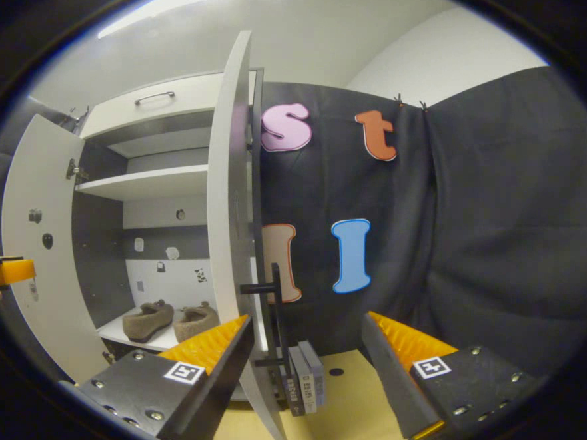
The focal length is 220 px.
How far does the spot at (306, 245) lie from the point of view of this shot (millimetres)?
723mm
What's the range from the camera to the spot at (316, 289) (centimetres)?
72.1cm
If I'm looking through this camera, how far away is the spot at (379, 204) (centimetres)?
77.8cm
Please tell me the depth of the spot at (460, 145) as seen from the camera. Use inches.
27.3in
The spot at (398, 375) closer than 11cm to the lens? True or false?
true
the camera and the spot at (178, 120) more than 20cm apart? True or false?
true
